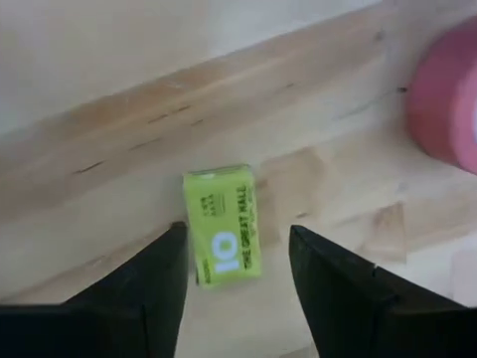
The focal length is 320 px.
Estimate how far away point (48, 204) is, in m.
0.140
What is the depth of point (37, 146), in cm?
12.9
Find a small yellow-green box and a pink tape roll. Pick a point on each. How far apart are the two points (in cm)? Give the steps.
Small yellow-green box: at (218, 188), depth ≈ 13.2 cm
Pink tape roll: at (469, 61), depth ≈ 11.8 cm
Difference in the image plane ≈ 10.4 cm
Depth difference = 13.2 - 11.8 = 1.4 cm
Total distance = √(difference in the image plane² + depth difference²) = √(10.4² + 1.4²) = 10.5 cm
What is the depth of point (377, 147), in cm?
15.1
